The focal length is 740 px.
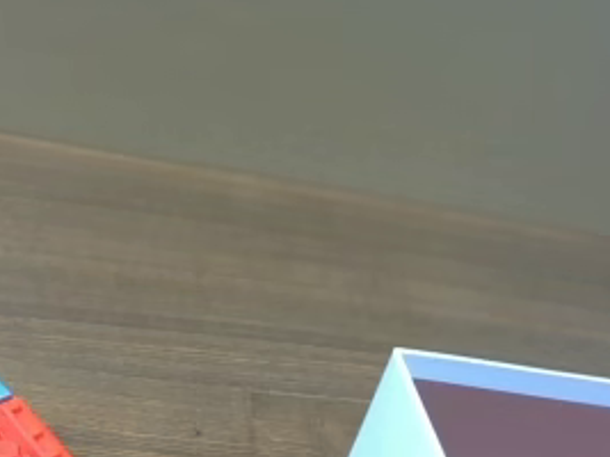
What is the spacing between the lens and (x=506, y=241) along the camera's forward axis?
652mm

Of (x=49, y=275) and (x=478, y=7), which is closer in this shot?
(x=49, y=275)

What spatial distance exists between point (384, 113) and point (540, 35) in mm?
131

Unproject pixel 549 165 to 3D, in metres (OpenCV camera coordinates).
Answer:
(0.207, -0.054, 0.677)

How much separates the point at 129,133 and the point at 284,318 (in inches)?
9.19

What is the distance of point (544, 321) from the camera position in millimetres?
544

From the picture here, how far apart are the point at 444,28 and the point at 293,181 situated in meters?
0.170

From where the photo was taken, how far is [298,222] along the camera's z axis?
22.62 inches

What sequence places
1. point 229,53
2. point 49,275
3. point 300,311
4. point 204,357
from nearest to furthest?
1. point 204,357
2. point 49,275
3. point 300,311
4. point 229,53

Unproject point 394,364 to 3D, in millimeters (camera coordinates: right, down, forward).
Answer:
(33, 52, 290)

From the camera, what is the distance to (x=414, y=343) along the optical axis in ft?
1.552

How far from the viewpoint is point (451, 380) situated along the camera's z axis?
11.68 inches

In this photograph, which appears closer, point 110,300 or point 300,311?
point 110,300

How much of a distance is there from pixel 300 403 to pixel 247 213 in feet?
0.688

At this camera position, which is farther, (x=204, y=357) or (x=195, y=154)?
(x=195, y=154)

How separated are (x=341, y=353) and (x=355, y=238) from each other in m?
0.152

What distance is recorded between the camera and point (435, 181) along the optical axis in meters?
0.666

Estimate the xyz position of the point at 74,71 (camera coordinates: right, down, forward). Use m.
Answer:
(-0.180, -0.122, 0.562)

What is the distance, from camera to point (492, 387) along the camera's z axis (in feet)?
0.992

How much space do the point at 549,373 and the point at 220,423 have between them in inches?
5.97

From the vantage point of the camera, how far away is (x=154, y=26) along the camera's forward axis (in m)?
0.555

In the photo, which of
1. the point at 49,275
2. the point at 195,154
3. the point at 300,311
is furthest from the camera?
the point at 195,154

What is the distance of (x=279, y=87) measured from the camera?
0.599 metres
